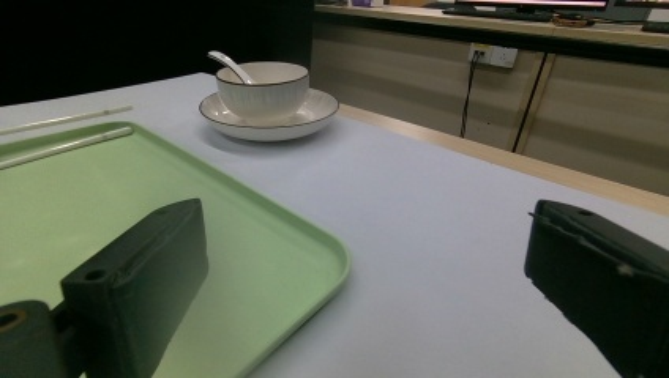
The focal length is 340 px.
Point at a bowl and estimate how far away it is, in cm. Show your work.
Location: (265, 101)
Edge pixels: (218, 92), (306, 92)
Apparent size = 306 - 218 = 88 px
Physical size ≈ 10.3 cm
Distance from the camera = focal length · physical size / apparent size = 340 · 10.3 / 88 = 39.8 cm
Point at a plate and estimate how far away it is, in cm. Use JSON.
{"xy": [289, 126], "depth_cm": 38.9}
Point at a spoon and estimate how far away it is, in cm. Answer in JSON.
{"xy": [220, 57], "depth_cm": 44.3}
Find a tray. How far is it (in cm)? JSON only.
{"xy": [78, 194], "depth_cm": 29.9}
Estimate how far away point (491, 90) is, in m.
1.43
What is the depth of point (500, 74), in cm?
138.1
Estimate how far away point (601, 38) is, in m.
1.09
